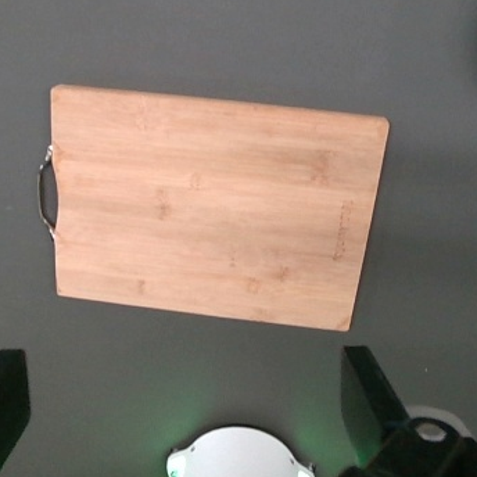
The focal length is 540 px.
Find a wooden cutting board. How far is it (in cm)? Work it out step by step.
Position in the image: (205, 207)
Edges: (58, 191), (369, 224)
Size in the image = sqrt((369 - 58)^2 + (224 - 191)^2) = 313 px
Actual size: about 32.4 cm
Depth = focal length * actual size / size in the image = 540 * 32.4 / 313 = 55.9 cm
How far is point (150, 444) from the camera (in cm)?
68.3
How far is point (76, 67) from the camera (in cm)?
52.8
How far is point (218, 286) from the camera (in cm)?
58.3
